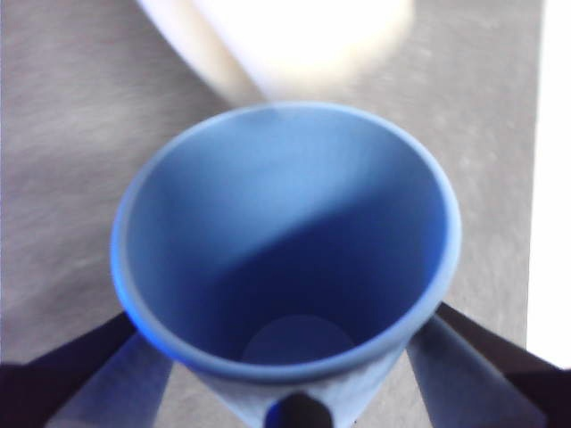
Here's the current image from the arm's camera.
What's the distance to the surface at x=296, y=68 from the camera position (cm)? Format: JSON
Answer:
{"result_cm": 25.9}
Does the surface at x=418, y=358 sit beyond the 5 cm mark from the camera? Format: JSON
Answer:
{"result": true}
Tell me how far into the scene the surface at x=110, y=204 sits, measured from the camera. Give it in cm. Format: JSON
Answer:
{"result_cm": 18.7}
